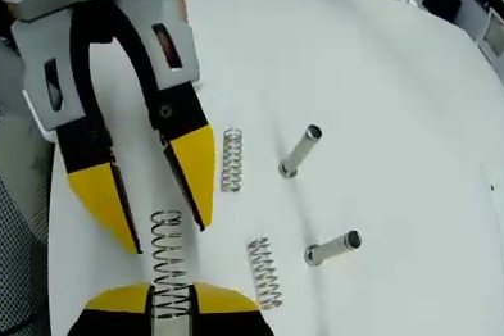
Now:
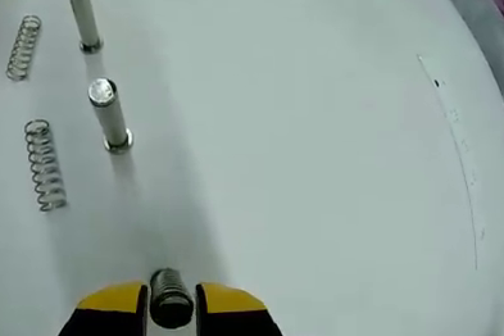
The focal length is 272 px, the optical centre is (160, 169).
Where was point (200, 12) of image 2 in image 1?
[356, 146]
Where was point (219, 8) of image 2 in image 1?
[367, 143]
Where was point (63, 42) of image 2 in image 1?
[264, 162]
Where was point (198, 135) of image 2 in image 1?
[360, 254]
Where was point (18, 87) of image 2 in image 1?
[229, 199]
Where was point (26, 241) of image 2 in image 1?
hidden
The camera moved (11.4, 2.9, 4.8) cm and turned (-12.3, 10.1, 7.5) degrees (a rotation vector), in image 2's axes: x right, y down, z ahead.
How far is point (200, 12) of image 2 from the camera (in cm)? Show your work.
Same point in image 1: (356, 146)
Lens distortion: too large to triangulate
Depth by eye: about 18.5 cm
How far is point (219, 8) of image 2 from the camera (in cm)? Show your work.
Same point in image 1: (367, 143)
Lens distortion: too large to triangulate
Depth by eye: about 18.8 cm
